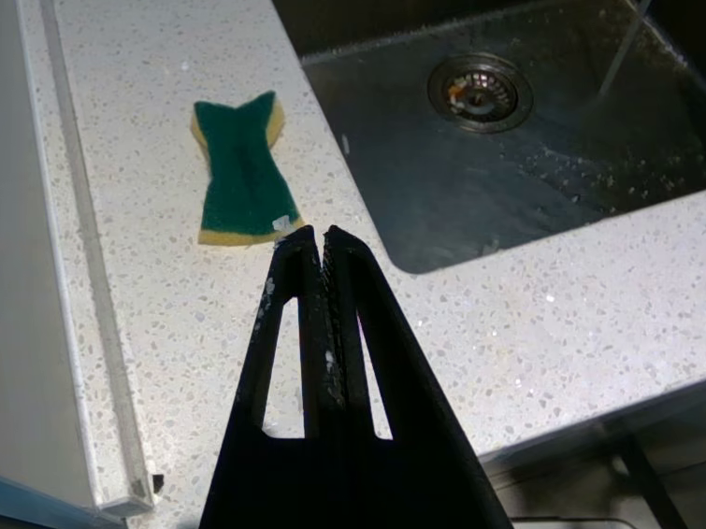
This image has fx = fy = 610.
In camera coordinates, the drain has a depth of 66.8 cm.
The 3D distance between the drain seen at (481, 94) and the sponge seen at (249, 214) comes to 43.0 cm.
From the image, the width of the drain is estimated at 11.4 cm.
